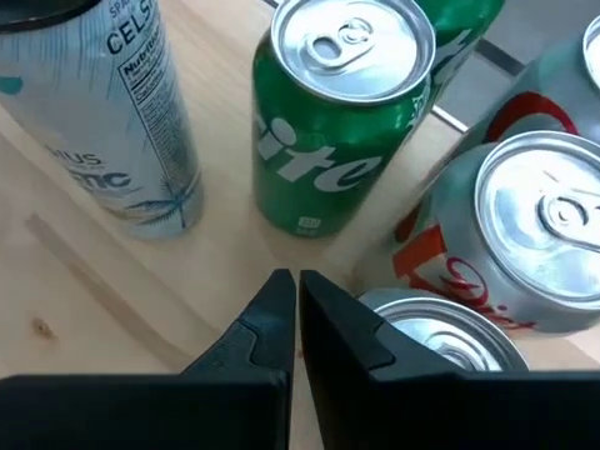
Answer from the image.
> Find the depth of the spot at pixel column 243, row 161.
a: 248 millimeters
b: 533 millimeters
a
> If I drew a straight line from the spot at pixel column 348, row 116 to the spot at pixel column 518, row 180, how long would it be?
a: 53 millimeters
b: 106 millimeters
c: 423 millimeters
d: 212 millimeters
a
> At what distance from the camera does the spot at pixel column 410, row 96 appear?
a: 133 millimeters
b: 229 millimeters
a
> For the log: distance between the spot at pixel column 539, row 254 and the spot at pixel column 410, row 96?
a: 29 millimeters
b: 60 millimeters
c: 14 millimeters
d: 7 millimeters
b
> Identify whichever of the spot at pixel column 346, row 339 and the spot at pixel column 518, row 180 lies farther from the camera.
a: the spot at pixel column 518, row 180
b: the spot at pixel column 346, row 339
a
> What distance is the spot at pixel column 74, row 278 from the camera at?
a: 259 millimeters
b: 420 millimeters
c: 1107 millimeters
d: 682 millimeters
a
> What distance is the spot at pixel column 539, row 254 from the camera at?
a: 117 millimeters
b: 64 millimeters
a
